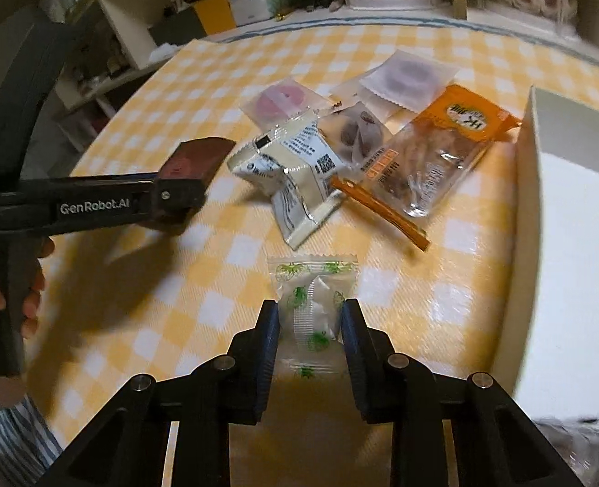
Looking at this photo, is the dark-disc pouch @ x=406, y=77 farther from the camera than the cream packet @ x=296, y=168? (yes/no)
yes

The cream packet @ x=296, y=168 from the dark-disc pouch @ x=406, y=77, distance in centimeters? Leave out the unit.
11.6

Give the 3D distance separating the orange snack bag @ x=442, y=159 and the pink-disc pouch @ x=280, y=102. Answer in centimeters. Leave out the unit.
13.5

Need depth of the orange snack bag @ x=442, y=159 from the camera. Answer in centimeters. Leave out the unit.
12.7

